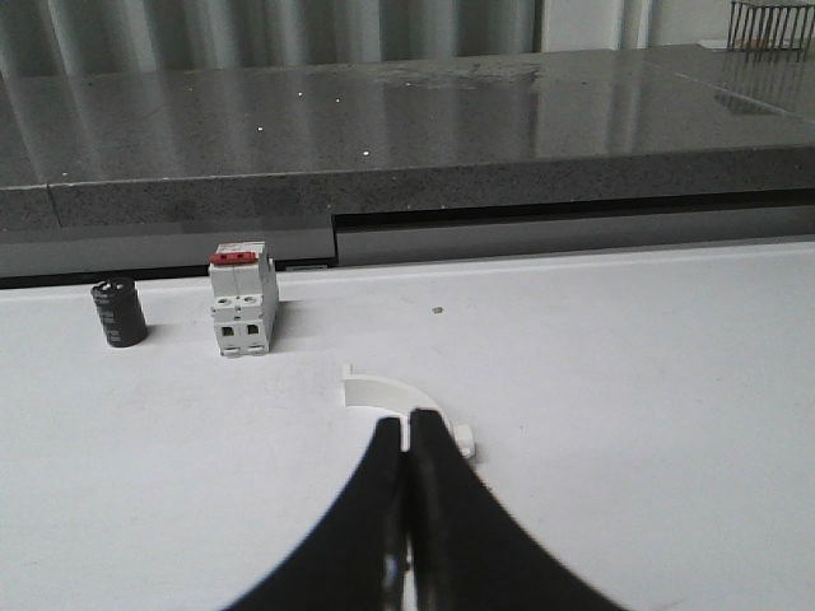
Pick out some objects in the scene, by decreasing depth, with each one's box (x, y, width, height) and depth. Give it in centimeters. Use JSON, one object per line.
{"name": "black cylinder", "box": [90, 277, 58, 71], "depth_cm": 46.7}
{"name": "white circuit breaker", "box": [209, 242, 70, 114], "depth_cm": 45.2}
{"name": "white curved plastic handle", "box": [343, 364, 132, 94], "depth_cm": 39.7}

